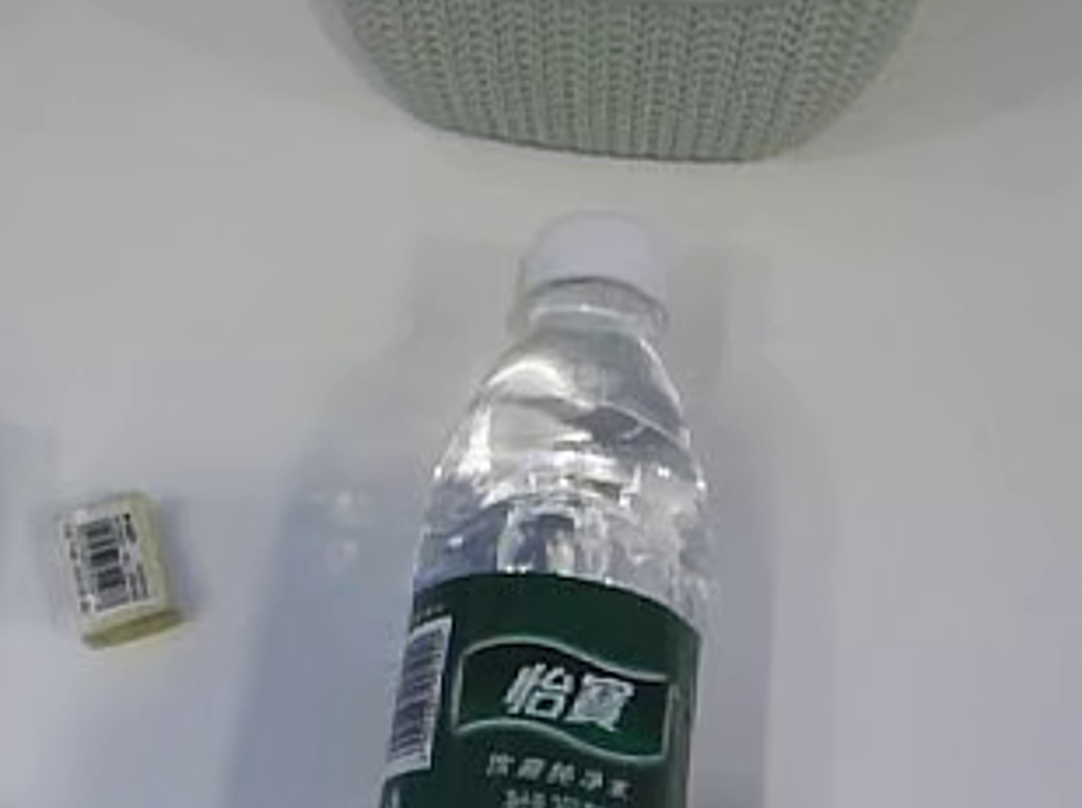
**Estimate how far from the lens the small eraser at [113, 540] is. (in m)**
I'd say 0.393 meters.

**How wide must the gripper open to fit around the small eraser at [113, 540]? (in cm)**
About 2.2 centimeters.

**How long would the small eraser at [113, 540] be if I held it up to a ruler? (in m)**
close to 0.034 meters

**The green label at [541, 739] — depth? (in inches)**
Estimated at 12.4 inches.

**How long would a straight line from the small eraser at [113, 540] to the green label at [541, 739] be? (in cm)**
Looks like 12.4 centimeters.

